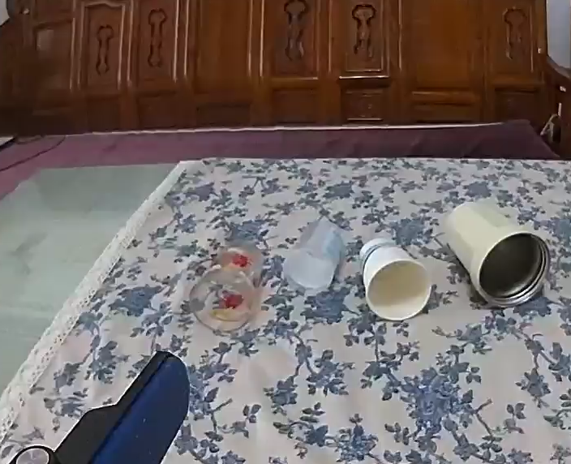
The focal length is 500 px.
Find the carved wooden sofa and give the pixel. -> <261, 41>
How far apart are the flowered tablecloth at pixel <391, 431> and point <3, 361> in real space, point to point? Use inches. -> 17.0
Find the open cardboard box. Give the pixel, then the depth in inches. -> not found
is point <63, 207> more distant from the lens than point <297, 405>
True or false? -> true
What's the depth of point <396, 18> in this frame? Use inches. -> 56.7
